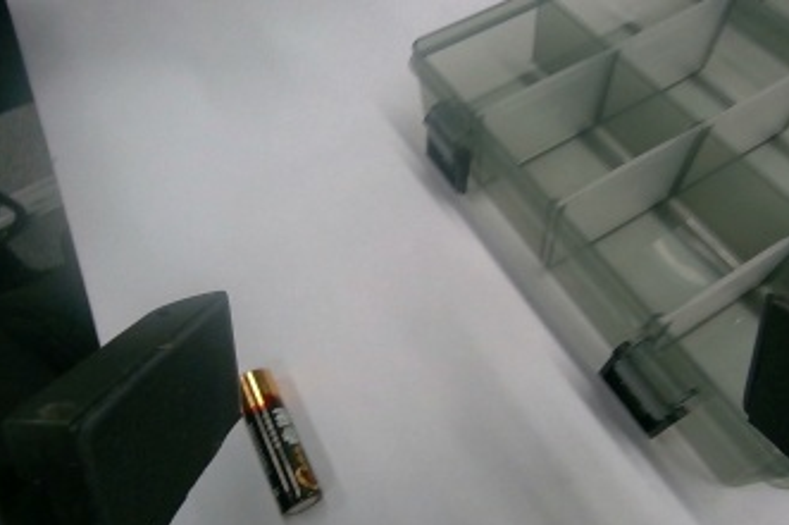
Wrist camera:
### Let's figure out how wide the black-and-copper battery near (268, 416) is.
0.5 in

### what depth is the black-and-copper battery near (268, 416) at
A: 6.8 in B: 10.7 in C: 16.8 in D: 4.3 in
A

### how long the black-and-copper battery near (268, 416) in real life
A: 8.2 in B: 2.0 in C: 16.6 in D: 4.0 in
B

